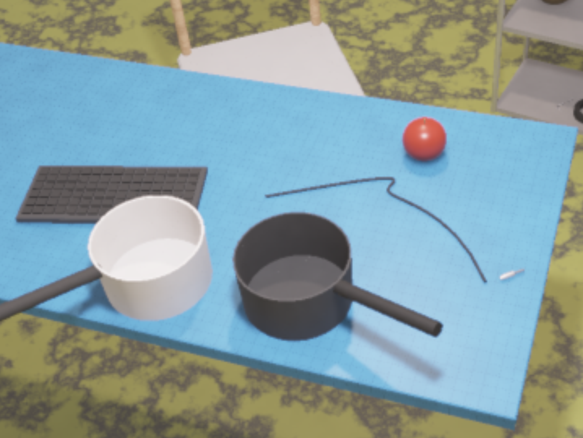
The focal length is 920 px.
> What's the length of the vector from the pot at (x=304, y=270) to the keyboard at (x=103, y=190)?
roughly 39 cm
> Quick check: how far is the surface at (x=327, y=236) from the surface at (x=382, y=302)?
roughly 19 cm
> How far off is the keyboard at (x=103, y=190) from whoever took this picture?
roughly 156 cm
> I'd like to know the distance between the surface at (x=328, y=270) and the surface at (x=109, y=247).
roughly 34 cm
